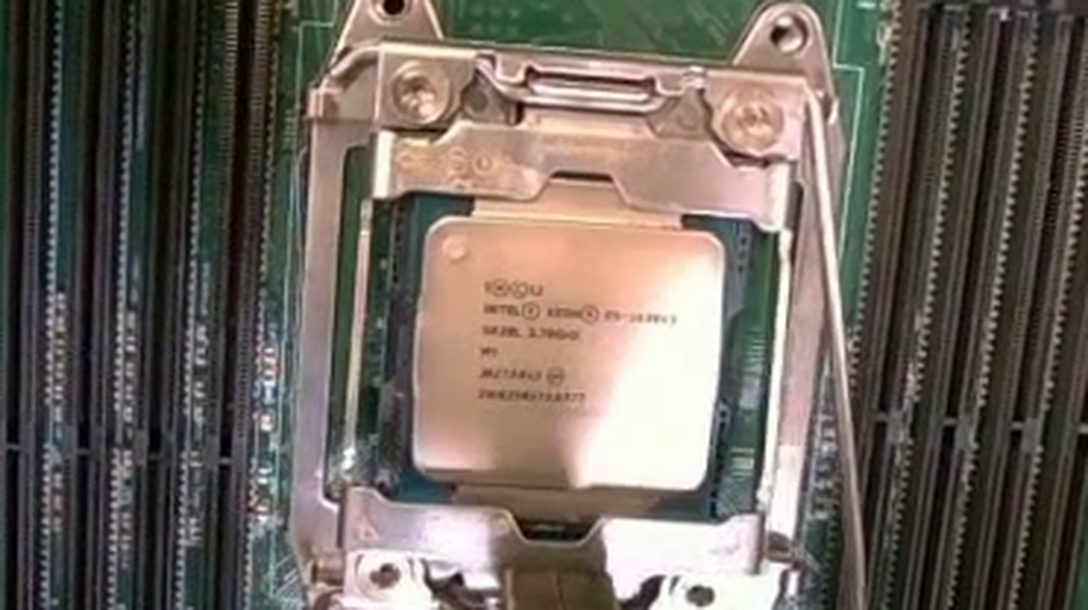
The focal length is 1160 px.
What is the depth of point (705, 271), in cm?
16.0
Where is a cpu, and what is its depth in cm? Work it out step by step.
Location: (564, 362)
Edge pixels: (412, 343), (719, 362)
Apparent size = √((719 − 412)² + (362 − 343)²) = 308 px
True size ≈ 4.3 cm
Distance from the camera = focal length × true size ÷ apparent size = 1160 × 4.3 ÷ 308 = 16.2 cm
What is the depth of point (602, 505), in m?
0.164
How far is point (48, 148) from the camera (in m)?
0.160
